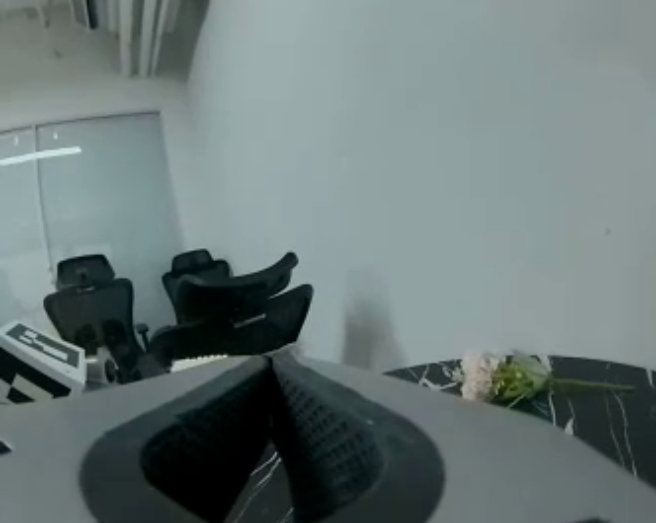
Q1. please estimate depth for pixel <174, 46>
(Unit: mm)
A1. 2199 mm

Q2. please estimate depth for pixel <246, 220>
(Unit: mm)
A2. 1720 mm

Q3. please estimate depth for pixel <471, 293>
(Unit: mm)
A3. 680 mm

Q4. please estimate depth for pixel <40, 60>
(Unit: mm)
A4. 1507 mm

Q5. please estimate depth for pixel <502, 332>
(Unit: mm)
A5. 634 mm

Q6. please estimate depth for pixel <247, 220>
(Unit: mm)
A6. 1686 mm

